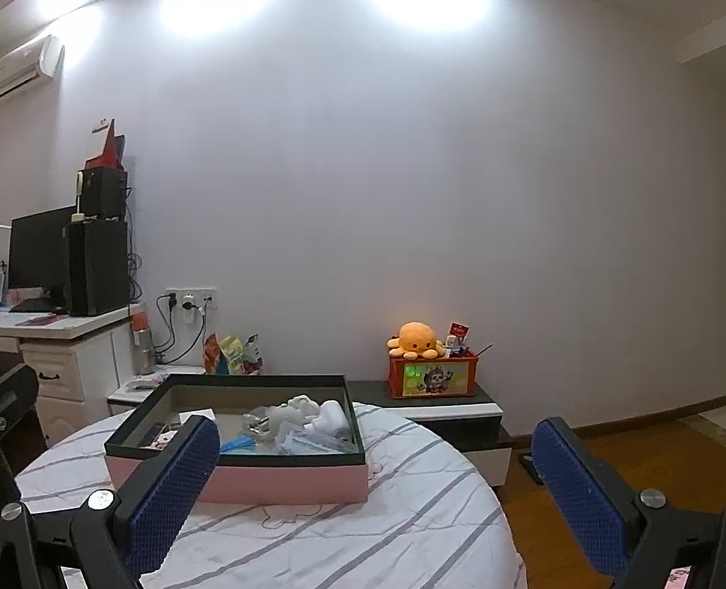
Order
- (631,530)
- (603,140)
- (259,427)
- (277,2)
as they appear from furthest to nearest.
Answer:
(603,140)
(277,2)
(259,427)
(631,530)

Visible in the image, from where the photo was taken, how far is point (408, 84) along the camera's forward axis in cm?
146.3

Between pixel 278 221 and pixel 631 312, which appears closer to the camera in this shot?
pixel 278 221

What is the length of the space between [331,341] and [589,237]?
133.2 centimetres

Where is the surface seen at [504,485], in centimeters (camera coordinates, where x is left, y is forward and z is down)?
(-60.1, 136.4, 80.6)

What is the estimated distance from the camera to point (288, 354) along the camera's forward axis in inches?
61.53

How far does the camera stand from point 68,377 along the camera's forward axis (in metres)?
0.98

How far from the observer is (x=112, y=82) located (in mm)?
1367

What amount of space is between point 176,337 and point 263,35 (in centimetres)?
144.1

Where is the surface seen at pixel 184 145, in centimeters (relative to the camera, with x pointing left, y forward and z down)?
(78.8, 143.8, -66.7)

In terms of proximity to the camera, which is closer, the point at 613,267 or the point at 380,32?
the point at 380,32

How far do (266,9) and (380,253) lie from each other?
4.386 feet

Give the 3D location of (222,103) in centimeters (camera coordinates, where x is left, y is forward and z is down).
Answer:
(62.2, 142.7, -85.1)

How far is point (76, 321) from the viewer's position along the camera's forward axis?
107.3cm

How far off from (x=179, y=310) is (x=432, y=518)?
1491mm

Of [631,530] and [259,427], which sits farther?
[259,427]

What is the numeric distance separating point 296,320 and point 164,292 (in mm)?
619

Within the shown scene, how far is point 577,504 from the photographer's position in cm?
7.2

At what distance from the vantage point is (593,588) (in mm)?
721

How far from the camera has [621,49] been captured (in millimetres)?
1474

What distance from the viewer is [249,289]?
152.7 cm

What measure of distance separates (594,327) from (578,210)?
0.60m

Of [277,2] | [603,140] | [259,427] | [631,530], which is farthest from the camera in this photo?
[603,140]
